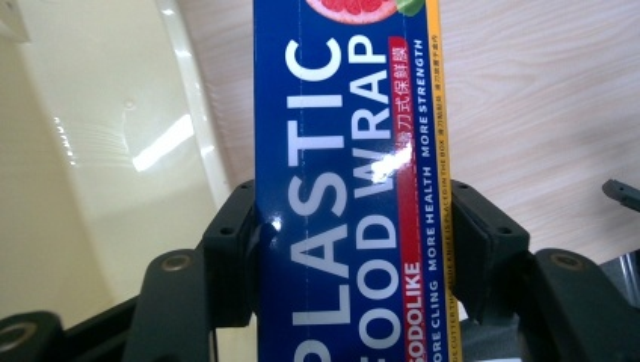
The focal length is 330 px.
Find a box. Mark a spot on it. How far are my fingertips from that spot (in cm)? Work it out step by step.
Where the fingertips would meet: at (348, 202), depth ≈ 11.4 cm
Box: at (358, 305), depth ≈ 8.3 cm
Ahead = object depth − fingertip depth = 8.3 − 11.4 = -3.1 cm
Right of the fingertips ≈ 0.0 cm
Down from the fingertips ≈ 2.4 cm
Total distance = √(ahead² + right² + down²) = √((-3.1)² + 0.0² + 2.4²) = 3.9 cm
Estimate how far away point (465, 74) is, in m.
0.352
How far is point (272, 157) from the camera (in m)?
0.087
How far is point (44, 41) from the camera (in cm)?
28.2
